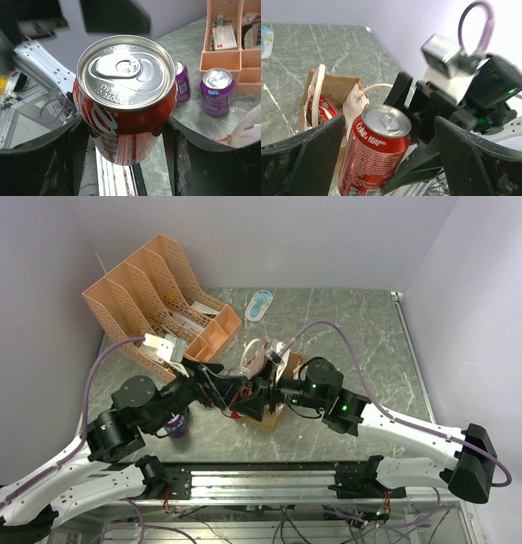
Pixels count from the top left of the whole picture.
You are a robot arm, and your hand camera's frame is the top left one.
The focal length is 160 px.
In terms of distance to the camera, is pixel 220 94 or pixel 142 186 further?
pixel 142 186

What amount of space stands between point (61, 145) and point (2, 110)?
3.070 ft

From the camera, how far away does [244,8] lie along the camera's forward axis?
0.514m

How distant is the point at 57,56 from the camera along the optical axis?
2.148 ft

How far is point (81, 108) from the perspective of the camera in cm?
8.9

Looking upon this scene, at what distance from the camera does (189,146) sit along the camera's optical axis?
0.074 m

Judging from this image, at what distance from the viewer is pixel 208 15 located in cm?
48.4

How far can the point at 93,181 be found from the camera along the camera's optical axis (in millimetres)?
418

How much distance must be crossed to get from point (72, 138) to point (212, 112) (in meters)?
0.353

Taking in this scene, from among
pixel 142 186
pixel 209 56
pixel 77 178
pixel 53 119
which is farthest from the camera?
pixel 53 119

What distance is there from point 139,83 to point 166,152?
0.070 meters

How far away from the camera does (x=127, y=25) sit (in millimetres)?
123

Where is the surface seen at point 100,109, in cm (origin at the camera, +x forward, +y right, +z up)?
(8.0, -1.7, -0.6)

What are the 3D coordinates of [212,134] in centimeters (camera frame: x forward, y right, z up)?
(37.2, 18.5, -8.7)

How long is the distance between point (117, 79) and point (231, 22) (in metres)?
0.593

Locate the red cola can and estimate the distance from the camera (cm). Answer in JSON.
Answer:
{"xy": [126, 69], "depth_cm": 8.6}

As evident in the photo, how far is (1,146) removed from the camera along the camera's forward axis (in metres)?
0.632

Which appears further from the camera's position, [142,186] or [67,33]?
[67,33]
